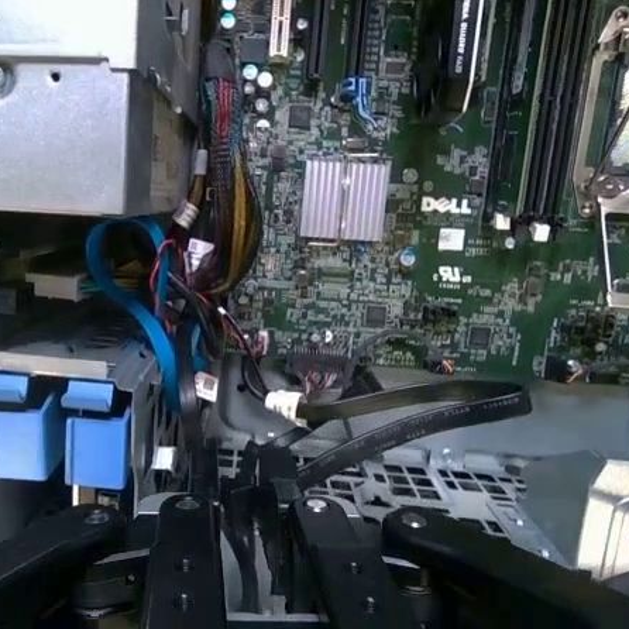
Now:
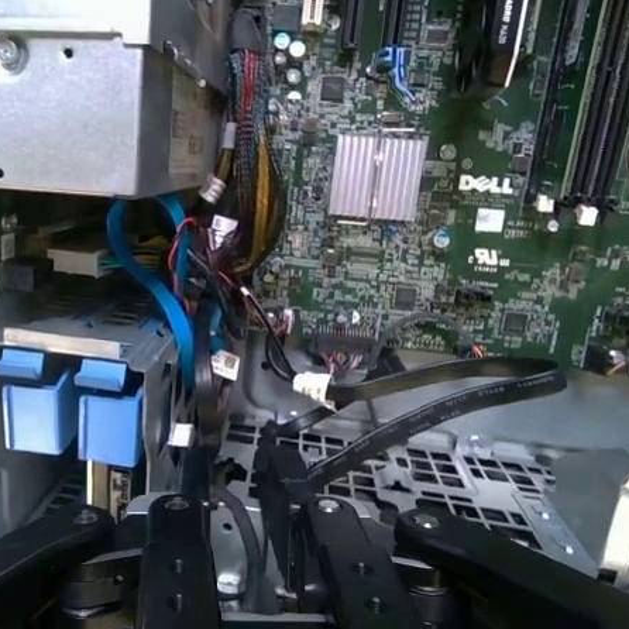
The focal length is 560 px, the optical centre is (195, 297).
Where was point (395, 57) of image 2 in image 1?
[358, 86]
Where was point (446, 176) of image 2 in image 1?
[409, 199]
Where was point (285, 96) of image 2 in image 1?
[254, 124]
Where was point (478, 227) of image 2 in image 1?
[441, 246]
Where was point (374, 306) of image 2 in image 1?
[346, 325]
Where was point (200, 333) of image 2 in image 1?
[182, 353]
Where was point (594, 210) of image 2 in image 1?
[546, 227]
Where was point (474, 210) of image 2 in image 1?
[436, 230]
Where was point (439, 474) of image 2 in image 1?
[416, 487]
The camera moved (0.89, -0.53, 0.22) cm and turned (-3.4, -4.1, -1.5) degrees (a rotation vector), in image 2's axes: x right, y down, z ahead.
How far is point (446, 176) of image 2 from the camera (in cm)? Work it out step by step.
In image 1: (409, 199)
Lens distortion: small
With the camera's turn undone = (409, 199) rotated by (3.4, 4.1, 1.5) degrees = (462, 167)
Disparity in x = 462 - 446 = 16 px
Pixels from centre = 462 - 195 = 267 px
Depth = (focal length × move right - pixels from centre × move ahead) / disparity = (560 × 0.89 - 267 × 0.22) / 16 = (498.4 - 58.74) / 16 = 439.66 / 16 = 27.5 cm
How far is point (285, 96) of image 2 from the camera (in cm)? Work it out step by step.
In image 1: (254, 124)
Lens distortion: small
With the camera's turn undone = (254, 124) rotated by (3.4, 4.1, 1.5) degrees = (302, 87)
Disparity in x = 302 - 285 = 17 px
Pixels from centre = 302 - 195 = 107 px
Depth = (focal length × move right - pixels from centre × move ahead) / disparity = (560 × 0.89 - 107 × 0.22) / 17 = (498.4 - 23.54) / 17 = 474.86 / 17 = 27.9 cm
